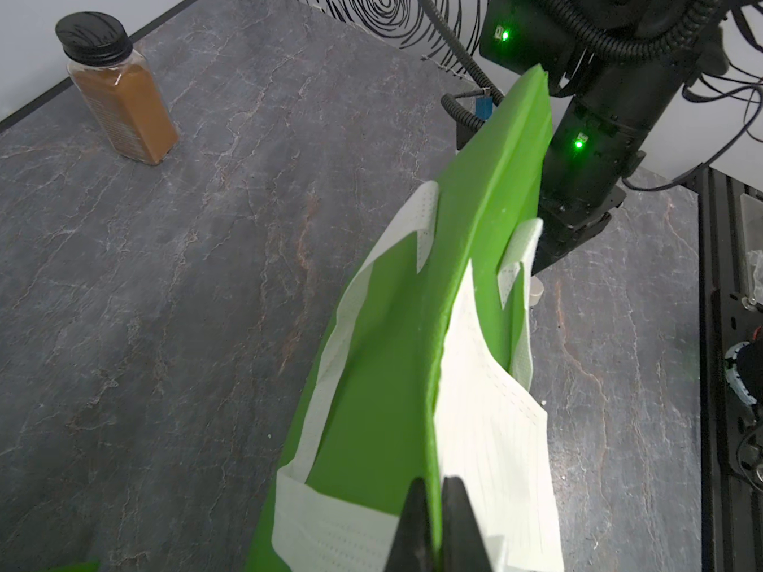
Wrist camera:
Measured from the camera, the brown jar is 29 cm away.
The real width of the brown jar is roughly 6 cm.
